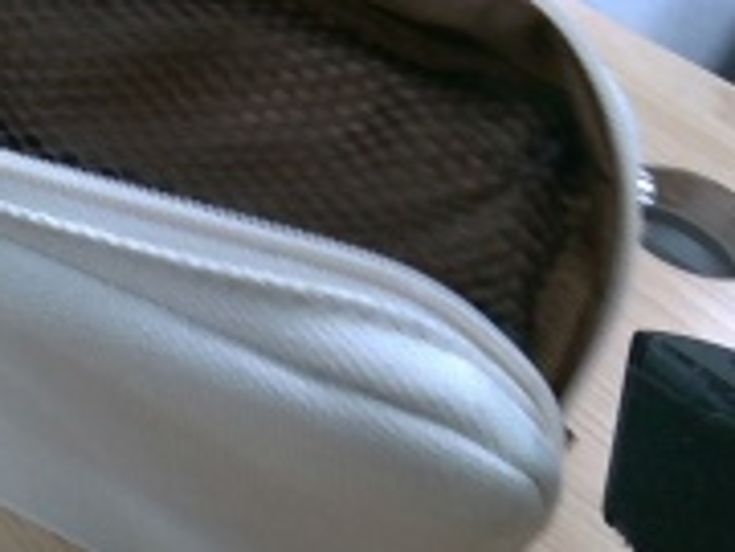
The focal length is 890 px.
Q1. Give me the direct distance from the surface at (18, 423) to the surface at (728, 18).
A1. Approx. 189.0 cm.

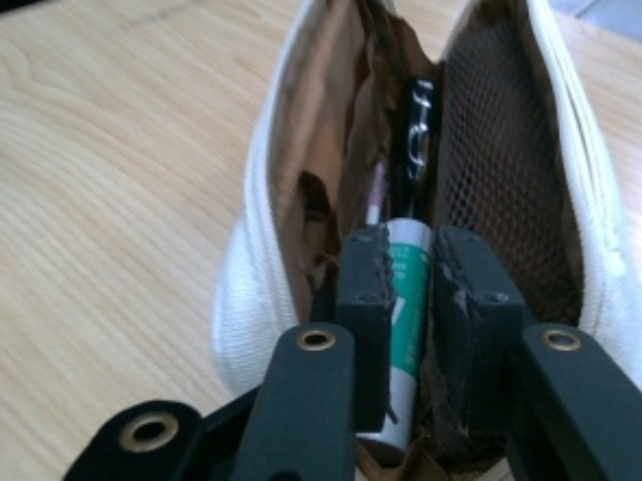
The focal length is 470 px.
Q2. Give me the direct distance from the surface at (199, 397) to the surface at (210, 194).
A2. Approx. 10.7 cm.

